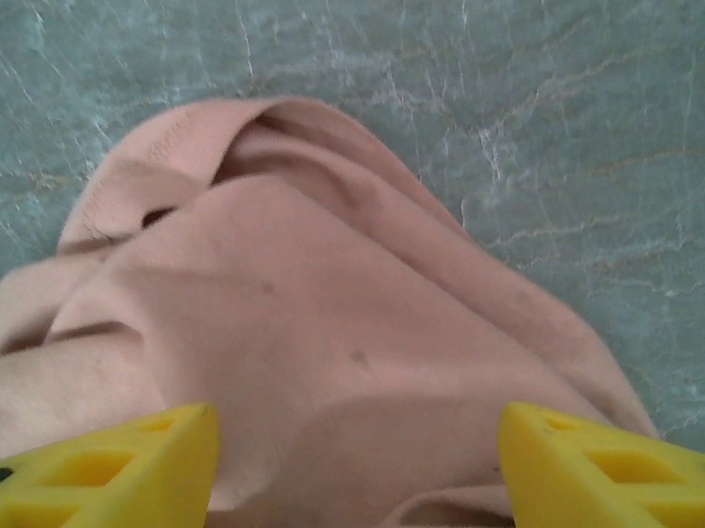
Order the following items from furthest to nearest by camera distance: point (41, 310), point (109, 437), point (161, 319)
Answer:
1. point (41, 310)
2. point (161, 319)
3. point (109, 437)

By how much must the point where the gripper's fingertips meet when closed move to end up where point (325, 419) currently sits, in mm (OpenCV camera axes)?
(-9, 9, 26)

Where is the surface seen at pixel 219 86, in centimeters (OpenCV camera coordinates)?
(-5.0, -6.3, 15.6)

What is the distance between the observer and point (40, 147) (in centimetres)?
16.0

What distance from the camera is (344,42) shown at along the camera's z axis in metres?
0.15

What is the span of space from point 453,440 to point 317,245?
0.07 m

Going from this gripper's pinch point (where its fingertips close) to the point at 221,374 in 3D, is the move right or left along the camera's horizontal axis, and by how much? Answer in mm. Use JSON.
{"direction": "left", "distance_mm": 36}

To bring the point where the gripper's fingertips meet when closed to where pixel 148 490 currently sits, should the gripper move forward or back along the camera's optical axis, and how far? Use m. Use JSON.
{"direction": "back", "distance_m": 0.030}

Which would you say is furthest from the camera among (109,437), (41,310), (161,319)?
(41,310)

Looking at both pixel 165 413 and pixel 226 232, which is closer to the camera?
pixel 165 413

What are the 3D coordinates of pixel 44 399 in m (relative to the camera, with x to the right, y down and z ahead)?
(-0.087, 0.039, 0.118)

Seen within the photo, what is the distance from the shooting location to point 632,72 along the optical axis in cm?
14.8

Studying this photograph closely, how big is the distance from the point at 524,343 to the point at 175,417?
109 mm

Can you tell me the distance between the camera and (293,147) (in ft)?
0.46

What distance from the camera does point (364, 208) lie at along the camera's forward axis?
0.459 ft

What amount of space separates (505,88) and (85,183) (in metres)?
0.16

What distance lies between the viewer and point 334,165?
0.14m

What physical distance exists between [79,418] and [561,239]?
0.16 m

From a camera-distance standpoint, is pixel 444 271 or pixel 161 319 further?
pixel 444 271

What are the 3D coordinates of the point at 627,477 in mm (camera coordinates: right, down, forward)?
(45, 36, 71)

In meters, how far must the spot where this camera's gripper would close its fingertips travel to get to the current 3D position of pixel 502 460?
0.03

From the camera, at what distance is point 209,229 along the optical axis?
0.396 feet

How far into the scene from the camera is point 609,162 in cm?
15.0

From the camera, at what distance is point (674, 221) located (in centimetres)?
15.0

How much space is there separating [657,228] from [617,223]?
0.55 inches

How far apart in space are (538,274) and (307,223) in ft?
0.28
